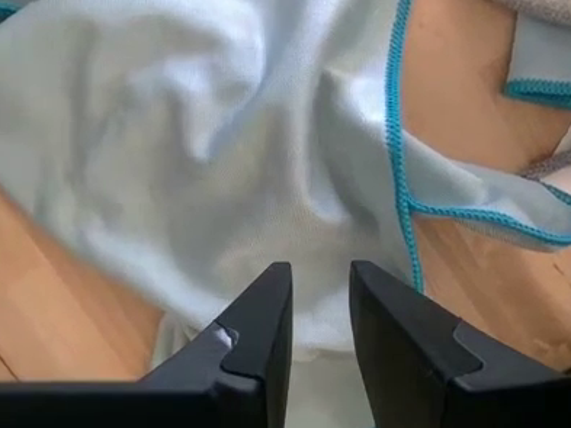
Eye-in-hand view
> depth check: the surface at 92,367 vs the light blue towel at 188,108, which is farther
the surface at 92,367
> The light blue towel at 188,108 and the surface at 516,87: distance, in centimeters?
14.2 cm
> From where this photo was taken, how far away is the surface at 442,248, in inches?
9.0 in
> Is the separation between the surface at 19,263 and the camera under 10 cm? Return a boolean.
false
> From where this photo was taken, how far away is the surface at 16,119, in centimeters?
20.5 cm
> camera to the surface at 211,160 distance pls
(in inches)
7.5 in
